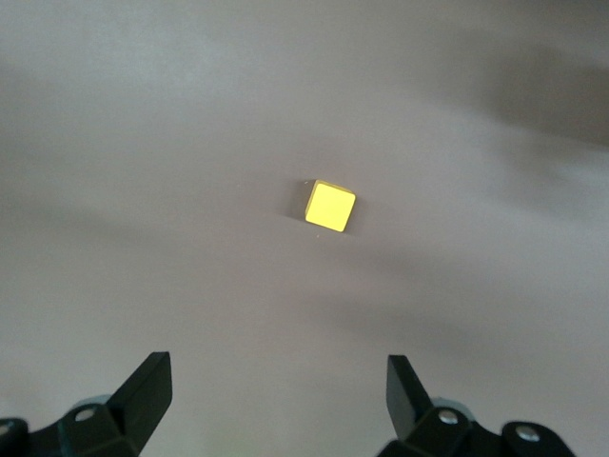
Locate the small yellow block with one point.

(329, 206)

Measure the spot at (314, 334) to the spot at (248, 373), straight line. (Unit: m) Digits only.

0.120

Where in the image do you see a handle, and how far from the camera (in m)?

Not in this picture.

